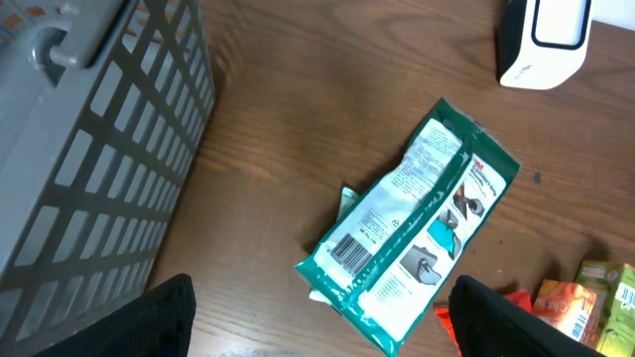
1. Should a rope on the green box at x=605, y=277 be pulled rightwards to centre it in the frame?
no
2. Was the camera aimed too far right to have the orange packet at x=566, y=300 centred?
no
3. If a crop box centered on the barcode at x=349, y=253 were slid until it was centered on the orange packet at x=566, y=300, would it slide left or right?
right
4. Which side edge, left or right, could the green box at x=605, y=277 reach with the shorter sideways trip?
right
